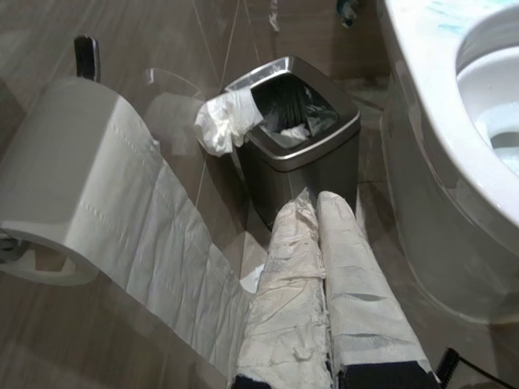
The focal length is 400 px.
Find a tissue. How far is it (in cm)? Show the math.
Pixel: (228, 116)
Opposite edges: (196, 136), (257, 110)
Apparent size = √((257 − 196)² + (136 − 110)²) = 66 px
Real size ≈ 10.8 cm
Distance = focal length × real size ÷ apparent size = 400 × 10.8 ÷ 66 = 65.5 cm
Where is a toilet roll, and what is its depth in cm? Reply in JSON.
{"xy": [87, 196], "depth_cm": 21.0}
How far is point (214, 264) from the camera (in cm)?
40.4
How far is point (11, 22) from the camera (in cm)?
28.4
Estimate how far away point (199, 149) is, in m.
0.66
